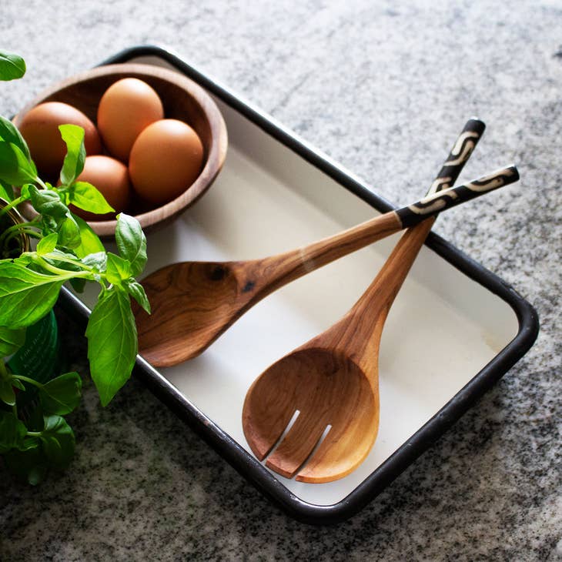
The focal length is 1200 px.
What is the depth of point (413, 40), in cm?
103.5
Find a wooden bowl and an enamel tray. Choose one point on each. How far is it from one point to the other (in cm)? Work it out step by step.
Wooden bowl: pixel (174, 108), depth ≈ 88.8 cm
Enamel tray: pixel (419, 316), depth ≈ 83.8 cm
Gap in the image plane ≈ 23.3 cm
Depth gap = 88.8 − 83.8 = 5.0 cm
Total distance = √(gap in the image plane² + depth gap²) = √(23.3² + 5.0²) = 23.8 cm
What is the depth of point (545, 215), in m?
0.916
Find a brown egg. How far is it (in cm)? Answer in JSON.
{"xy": [165, 161], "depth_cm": 83.2}
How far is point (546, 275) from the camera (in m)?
0.886
